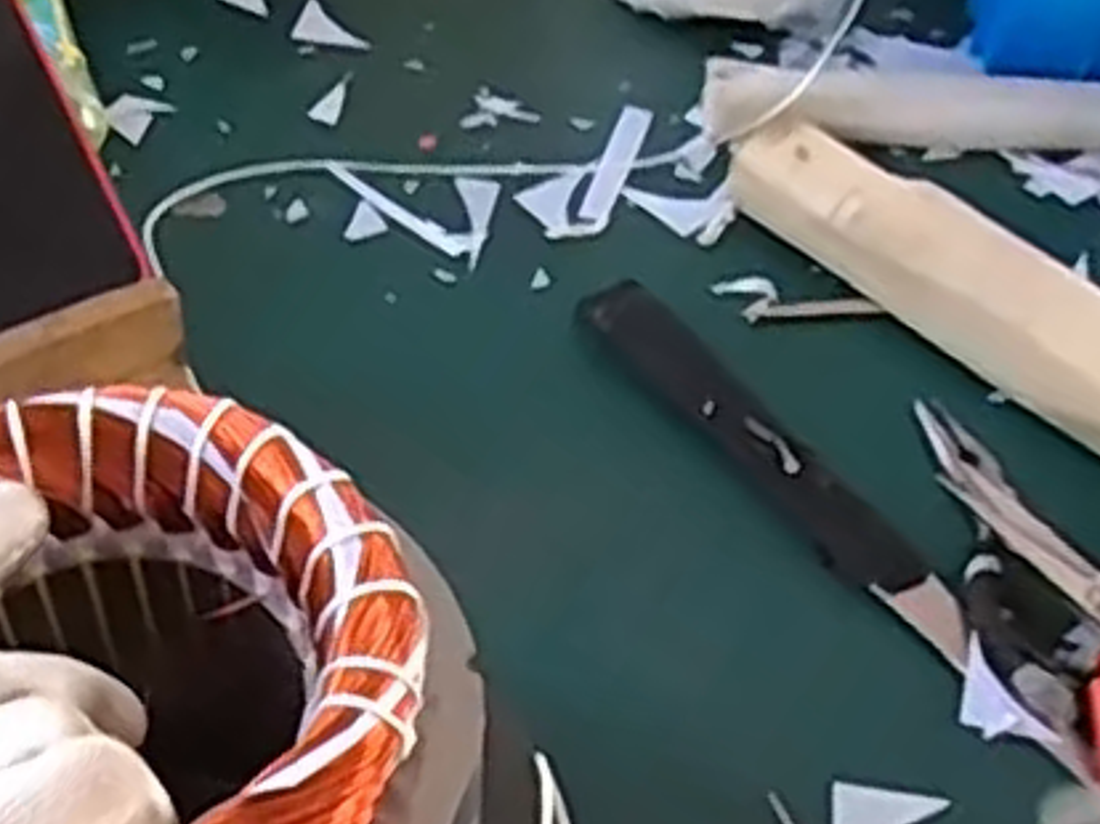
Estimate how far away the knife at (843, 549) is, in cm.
48.2
